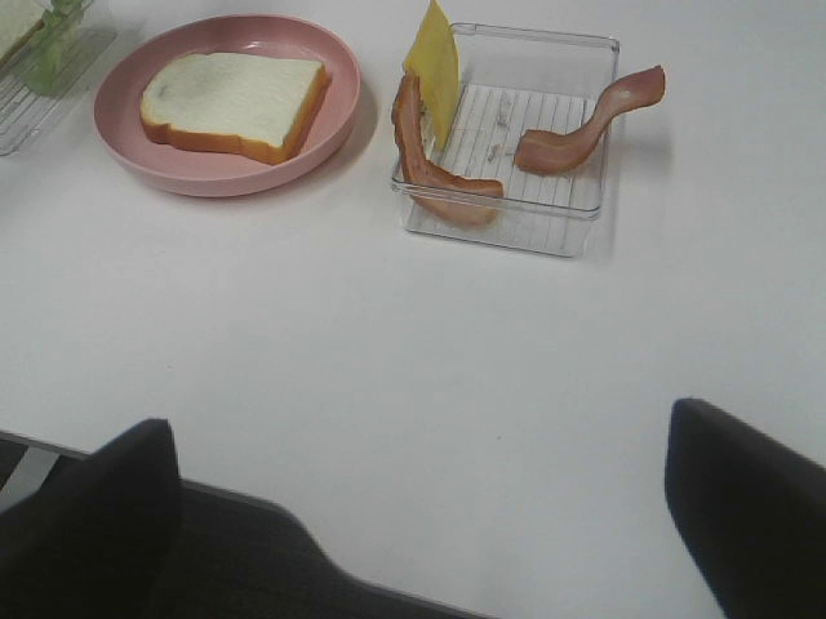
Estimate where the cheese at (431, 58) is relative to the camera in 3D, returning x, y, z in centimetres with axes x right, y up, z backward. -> 1.3, 15.7, -44.9
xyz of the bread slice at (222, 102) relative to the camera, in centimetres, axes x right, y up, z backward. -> -14.3, 13.8, -48.7
